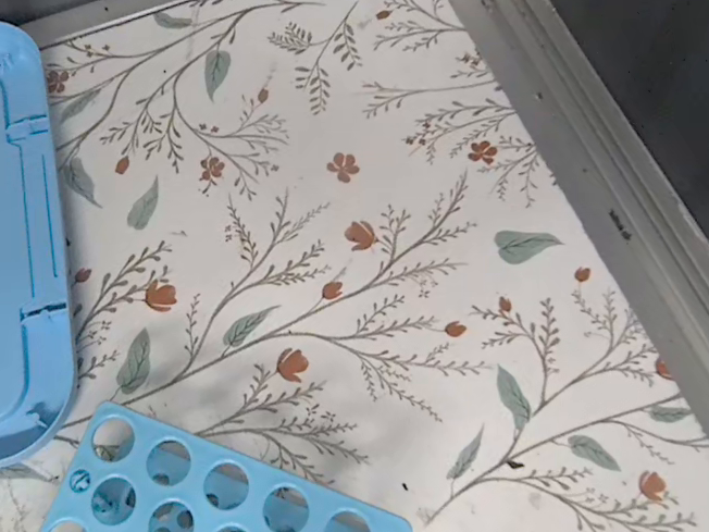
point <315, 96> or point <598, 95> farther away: point <598, 95>
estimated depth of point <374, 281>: 0.369 m
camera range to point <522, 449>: 0.339 m
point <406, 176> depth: 0.397 m
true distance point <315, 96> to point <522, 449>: 0.208 m
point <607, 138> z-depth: 0.466 m
